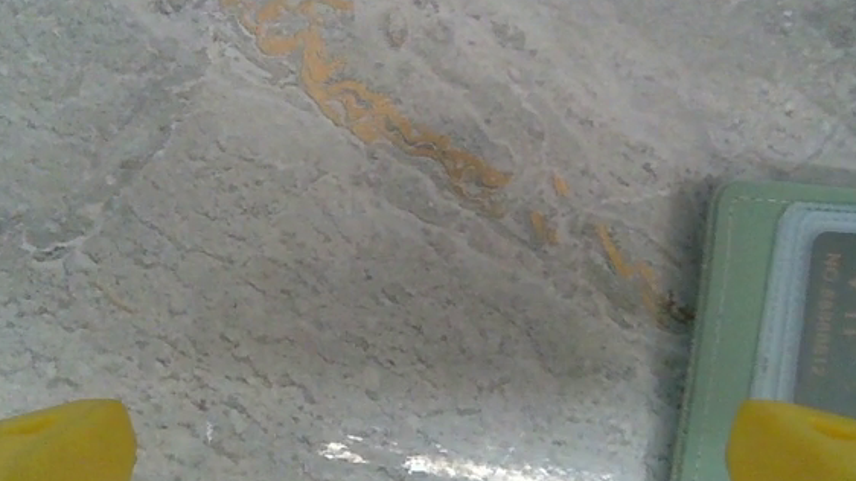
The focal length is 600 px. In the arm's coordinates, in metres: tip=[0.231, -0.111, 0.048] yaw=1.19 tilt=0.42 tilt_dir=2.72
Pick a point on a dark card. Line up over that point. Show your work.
Dark card: at (849, 364)
Spot straight below the gripper: (426, 367)
Gap right in the image ≈ 0.086 m
Gap up in the image ≈ 0.002 m
Image right, in the arm's axes = (cos(yaw), sin(yaw)) = (cos(1.19), sin(1.19)) = (0.372, 0.928)
Image up, in the arm's axes = (-sin(yaw), cos(yaw)) = (-0.928, 0.372)
Move = gap right * image right + gap up * image up = 0.086 * (0.372, 0.928) + 0.002 * (-0.928, 0.372) = (0.030, 0.081) m
Goal = tip + move = (0.231, -0.111) + (0.030, 0.081) = (0.261, -0.030) m
Length of the move = sqrt(0.030^2 + 0.081^2) = 0.086 m
Lined up to begin with (within 0.02 m)? 0.086 >= 0.02, so no
